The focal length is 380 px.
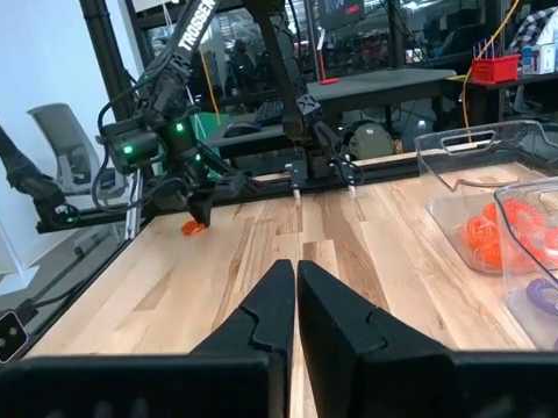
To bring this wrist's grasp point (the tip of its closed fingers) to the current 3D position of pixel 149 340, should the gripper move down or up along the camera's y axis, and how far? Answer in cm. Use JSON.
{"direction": "down", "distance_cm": 12.3}

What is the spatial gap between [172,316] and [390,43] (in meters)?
3.03

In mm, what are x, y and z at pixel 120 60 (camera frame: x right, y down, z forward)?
(-295, -275, 683)

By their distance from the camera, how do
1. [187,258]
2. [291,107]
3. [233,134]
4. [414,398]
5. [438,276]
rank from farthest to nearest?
[233,134] > [291,107] > [187,258] > [438,276] > [414,398]

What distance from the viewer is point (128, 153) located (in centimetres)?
54.8

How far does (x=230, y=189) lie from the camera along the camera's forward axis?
0.61 m

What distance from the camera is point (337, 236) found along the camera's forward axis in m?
0.56

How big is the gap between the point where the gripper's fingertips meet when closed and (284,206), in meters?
0.61

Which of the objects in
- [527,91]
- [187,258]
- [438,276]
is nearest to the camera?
[438,276]

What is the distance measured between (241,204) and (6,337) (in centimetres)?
46.9

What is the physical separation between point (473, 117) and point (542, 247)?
2.68 meters

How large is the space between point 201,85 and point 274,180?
293.2 cm

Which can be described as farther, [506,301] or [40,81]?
[40,81]

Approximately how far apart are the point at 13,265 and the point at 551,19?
3904mm

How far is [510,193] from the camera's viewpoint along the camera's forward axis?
35.0 centimetres

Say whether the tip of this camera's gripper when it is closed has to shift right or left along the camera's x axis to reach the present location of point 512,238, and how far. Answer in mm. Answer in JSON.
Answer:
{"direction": "right", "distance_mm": 189}

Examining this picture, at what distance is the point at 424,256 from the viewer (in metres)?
0.47

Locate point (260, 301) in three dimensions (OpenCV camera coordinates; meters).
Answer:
(-0.004, 0.019, 0.078)

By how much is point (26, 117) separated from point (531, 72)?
3.48 meters

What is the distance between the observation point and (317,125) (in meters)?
0.71

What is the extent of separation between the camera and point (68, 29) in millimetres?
3055

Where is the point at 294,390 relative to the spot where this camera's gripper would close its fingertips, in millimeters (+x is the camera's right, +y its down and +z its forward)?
(8, 128, 196)

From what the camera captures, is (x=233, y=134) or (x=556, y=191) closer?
(x=556, y=191)

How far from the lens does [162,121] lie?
22.10 inches

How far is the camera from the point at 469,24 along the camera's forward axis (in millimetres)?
3135

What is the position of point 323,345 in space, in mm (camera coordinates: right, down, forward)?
(9, 28, 79)

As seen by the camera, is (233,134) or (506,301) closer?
(506,301)
